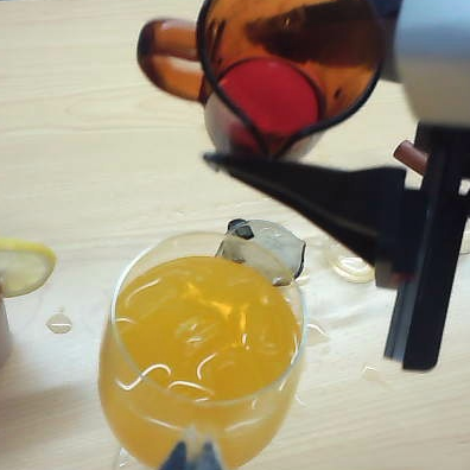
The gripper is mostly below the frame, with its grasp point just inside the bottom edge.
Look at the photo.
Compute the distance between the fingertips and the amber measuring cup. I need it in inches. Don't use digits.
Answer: six inches
